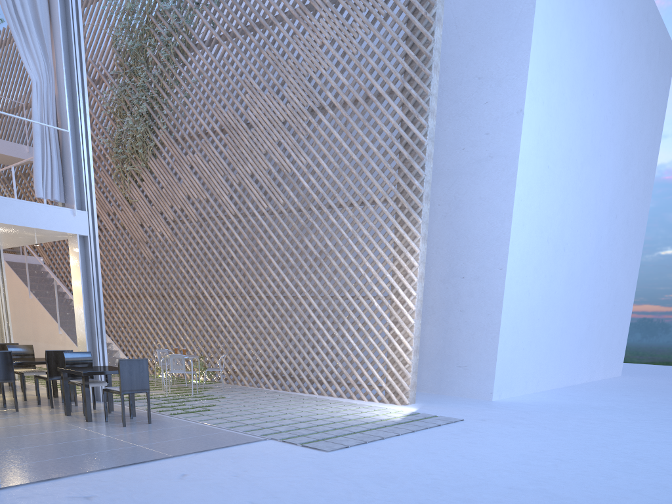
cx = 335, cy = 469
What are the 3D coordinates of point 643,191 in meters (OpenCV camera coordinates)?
(4.47, -4.04, 7.85)

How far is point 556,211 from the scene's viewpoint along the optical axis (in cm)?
555

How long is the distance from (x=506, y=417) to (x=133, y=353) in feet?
15.1

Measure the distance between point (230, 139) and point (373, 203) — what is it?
1701 millimetres

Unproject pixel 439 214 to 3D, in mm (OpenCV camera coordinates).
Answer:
(1007, -2477, 5262)

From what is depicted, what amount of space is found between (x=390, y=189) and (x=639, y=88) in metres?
4.82

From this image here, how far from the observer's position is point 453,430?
3.66m

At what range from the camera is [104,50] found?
5980 millimetres

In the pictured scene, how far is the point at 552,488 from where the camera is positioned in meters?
2.40

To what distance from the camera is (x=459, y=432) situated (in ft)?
11.8

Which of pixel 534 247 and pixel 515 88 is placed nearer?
pixel 515 88

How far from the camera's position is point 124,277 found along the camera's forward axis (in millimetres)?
6445

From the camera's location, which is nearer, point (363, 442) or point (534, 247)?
point (363, 442)

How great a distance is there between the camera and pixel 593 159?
6.07 metres

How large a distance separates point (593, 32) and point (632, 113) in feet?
6.05

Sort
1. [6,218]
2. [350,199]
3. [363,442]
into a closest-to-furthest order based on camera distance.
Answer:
[363,442] → [6,218] → [350,199]

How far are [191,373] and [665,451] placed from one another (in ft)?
12.1

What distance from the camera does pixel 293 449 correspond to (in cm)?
297

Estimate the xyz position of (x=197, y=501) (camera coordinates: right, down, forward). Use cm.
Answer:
(-53, 12, 206)

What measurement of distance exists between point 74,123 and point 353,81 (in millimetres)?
2218

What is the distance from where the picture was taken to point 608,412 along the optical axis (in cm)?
476

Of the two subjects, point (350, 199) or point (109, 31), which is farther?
point (109, 31)

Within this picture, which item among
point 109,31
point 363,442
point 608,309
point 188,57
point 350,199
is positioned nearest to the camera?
point 363,442
